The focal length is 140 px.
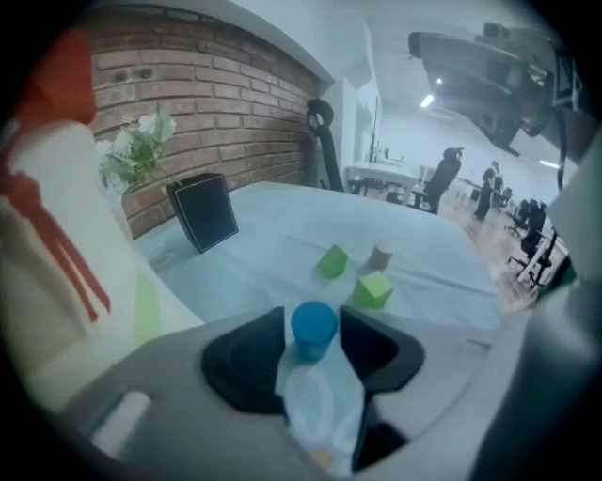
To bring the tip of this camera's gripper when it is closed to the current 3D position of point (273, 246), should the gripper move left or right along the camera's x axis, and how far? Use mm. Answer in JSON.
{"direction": "left", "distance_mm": 65}

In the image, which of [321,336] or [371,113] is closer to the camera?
[321,336]

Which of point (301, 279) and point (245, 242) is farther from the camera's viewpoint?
point (245, 242)

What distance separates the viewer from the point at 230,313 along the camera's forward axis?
137mm

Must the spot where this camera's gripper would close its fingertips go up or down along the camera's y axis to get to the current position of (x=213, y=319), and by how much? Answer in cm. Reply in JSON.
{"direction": "down", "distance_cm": 3.9}

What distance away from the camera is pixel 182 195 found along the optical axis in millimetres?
158

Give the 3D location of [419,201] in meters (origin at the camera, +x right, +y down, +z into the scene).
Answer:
(0.998, -0.318, 1.037)

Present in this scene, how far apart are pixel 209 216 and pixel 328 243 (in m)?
0.21

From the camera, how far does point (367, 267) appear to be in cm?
19.4

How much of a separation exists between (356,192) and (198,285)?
124.9cm

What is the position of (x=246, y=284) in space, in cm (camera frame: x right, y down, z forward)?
(-7.8, 6.1, 17.1)

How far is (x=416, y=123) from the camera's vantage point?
9.238 ft

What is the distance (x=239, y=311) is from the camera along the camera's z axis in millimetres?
140

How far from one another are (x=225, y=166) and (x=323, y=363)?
0.60 m

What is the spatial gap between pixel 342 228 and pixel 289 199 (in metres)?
0.21

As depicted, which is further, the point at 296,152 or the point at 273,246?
the point at 296,152

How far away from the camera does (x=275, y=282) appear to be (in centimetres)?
17.5

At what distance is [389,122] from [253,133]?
481.4 centimetres

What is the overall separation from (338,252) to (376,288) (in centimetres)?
6.9

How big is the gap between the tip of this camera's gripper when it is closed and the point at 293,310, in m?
0.05

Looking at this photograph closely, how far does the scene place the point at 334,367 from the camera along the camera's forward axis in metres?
0.10

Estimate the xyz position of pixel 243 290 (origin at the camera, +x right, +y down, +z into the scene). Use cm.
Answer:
(-8.0, 6.7, 16.2)

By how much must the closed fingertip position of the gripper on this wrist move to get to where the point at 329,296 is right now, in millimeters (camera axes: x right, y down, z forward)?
(19, 16, 47)

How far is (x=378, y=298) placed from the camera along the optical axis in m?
0.13

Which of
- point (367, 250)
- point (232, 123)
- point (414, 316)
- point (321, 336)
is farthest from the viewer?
point (232, 123)

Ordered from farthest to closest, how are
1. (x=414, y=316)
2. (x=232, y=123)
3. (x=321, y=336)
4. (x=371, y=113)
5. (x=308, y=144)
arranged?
1. (x=371, y=113)
2. (x=308, y=144)
3. (x=232, y=123)
4. (x=414, y=316)
5. (x=321, y=336)

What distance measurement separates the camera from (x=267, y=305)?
0.15 meters
